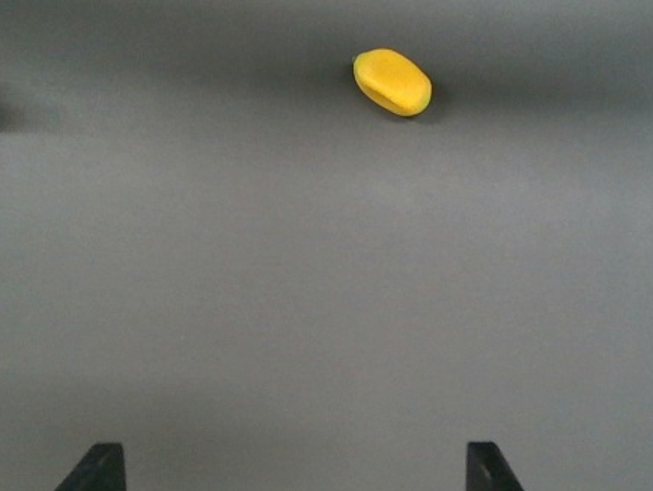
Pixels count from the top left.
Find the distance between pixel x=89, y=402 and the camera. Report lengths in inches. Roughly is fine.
Roughly 25 inches.
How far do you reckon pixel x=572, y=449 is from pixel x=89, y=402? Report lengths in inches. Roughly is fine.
It's about 20 inches.
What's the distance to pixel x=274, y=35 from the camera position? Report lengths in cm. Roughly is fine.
It's about 60 centimetres away.
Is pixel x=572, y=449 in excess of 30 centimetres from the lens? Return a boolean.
True
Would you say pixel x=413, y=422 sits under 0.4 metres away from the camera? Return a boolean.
False
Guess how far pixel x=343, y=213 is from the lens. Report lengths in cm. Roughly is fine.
61 centimetres, roughly.
